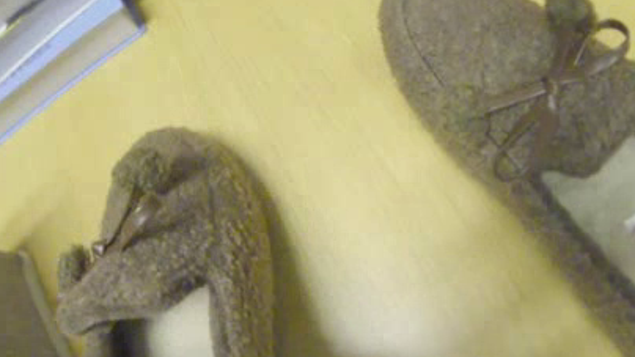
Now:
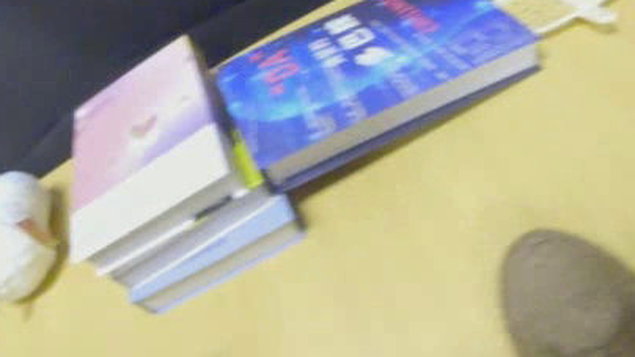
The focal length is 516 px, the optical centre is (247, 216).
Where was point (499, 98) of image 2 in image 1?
out of view
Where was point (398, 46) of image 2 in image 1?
out of view
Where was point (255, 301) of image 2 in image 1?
[90, 115]
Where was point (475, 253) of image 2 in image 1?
[349, 23]
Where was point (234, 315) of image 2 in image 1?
[69, 136]
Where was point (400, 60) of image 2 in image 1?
out of view
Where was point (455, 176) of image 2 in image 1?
out of view
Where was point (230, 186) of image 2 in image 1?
out of view
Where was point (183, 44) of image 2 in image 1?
out of view
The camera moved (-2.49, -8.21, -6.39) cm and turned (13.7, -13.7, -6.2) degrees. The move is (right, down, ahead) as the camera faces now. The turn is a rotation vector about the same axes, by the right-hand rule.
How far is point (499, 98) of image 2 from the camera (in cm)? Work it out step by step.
Match in image 1: out of view, so can't triangulate
Estimated depth ~ 39.4 cm
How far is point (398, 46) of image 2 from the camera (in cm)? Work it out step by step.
Match in image 1: out of view, so can't triangulate
Estimated depth ~ 42.3 cm
